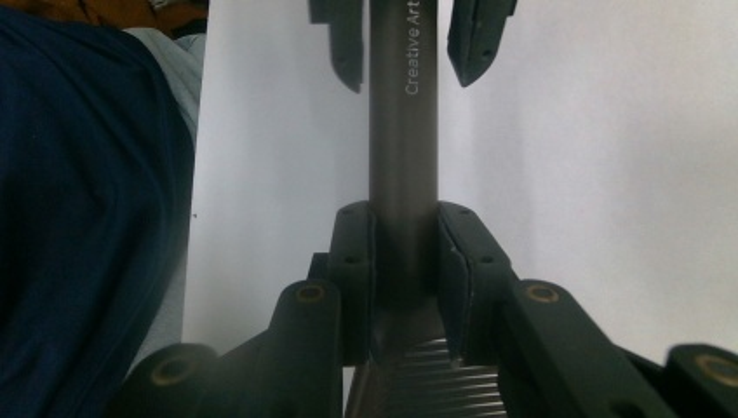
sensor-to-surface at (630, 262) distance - 163 millimeters
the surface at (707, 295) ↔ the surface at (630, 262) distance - 33 millimeters
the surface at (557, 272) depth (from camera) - 165 millimeters
